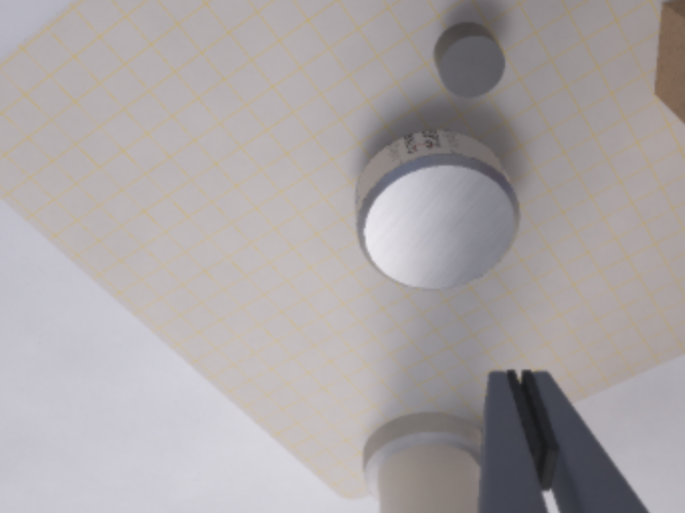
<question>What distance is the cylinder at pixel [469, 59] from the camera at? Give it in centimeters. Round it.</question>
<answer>Approximately 33 centimeters.</answer>
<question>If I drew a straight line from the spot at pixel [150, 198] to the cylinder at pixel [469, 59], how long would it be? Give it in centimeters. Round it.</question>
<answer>Around 19 centimeters, point to point.</answer>
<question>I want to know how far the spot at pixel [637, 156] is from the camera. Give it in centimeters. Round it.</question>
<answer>Around 38 centimeters.</answer>
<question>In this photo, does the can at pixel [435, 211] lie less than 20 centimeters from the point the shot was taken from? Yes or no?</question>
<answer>No</answer>
